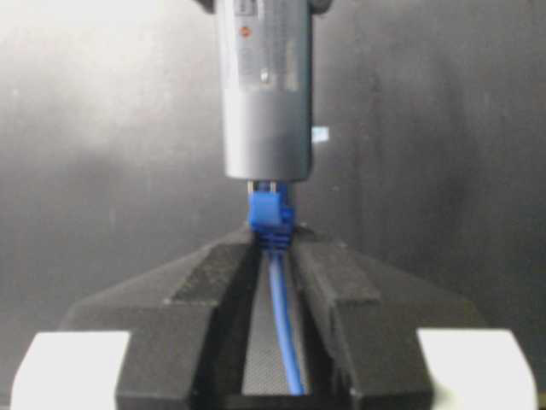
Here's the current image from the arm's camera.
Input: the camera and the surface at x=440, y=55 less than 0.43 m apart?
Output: Yes
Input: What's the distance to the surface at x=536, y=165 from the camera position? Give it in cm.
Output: 20.9 cm
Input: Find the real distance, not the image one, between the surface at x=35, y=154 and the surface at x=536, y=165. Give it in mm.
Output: 205 mm
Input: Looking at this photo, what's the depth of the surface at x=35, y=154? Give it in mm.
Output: 241 mm
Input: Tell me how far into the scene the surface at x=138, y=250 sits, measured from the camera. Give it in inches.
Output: 8.9 in
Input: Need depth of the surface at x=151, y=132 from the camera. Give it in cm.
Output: 23.5 cm
